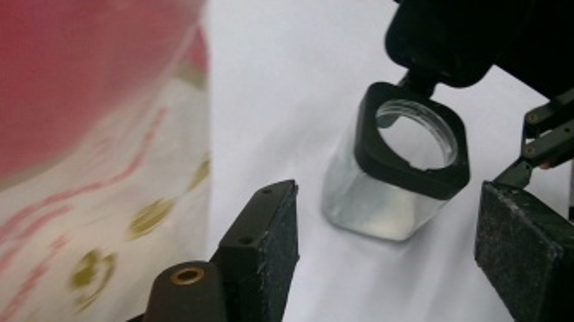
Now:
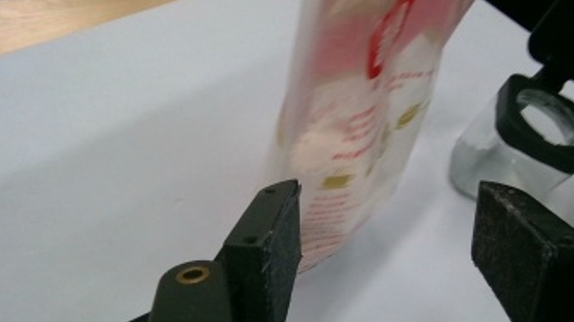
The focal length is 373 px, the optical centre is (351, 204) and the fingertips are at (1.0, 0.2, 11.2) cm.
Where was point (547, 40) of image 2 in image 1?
[408, 38]
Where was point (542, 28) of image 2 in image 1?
[398, 23]
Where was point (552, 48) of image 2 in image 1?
[416, 47]
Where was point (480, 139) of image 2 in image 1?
[346, 165]
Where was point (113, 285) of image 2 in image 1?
out of view
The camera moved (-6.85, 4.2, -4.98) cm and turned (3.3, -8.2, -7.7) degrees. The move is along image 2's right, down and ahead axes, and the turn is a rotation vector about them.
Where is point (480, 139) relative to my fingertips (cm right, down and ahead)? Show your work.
Same point in image 1: (346, 165)
Lens distortion: small
Without the rotation = (346, 165) rotated by (-3.3, 8.2, 7.7) degrees = (403, 190)
Disparity in x = 403 - 480 = -77 px
Pixels from centre = 403 - 351 = 52 px
Depth = (focal length · move right - pixels from centre · move ahead) / disparity = (373 · (-6.85) - 52 · (-4.98)) / (-77) = (-2555.05 - (-258.96)) / (-77) = -2296.09 / (-77) = 29.8 cm
Right of the camera = (x - centre x) · depth / focal length = (480 - 351) · 29.8 / 373 = 10.3 cm
Down from the camera = (y - centre y) · depth / focal length = (139 - 204) · 29.8 / 373 = -5.2 cm
Offset = (right, down, depth) - fingertips = (10.3, -5.2, 29.8) - (1.0, 0.2, 11.2) = (9.3, -5.4, 18.6) cm
If I closed now, would that point be between the fingertips? no
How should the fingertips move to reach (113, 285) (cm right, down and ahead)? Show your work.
Same point in image 1: out of view, so can't triangulate
Depth ≈ 20.1 cm
Right of the camera = (x - centre x) · depth / focal length = (113 - 351) · 20.1 / 373 = -12.8 cm
Down from the camera = (y - centre y) · depth / focal length = (285 - 204) · 20.1 / 373 = 4.4 cm
Offset = (right, down, depth) - fingertips = (-12.8, 4.4, 20.1) - (1.0, 0.2, 11.2) = (-13.8, 4.2, 8.9) cm
If I closed now, would that point be between the fingertips? no
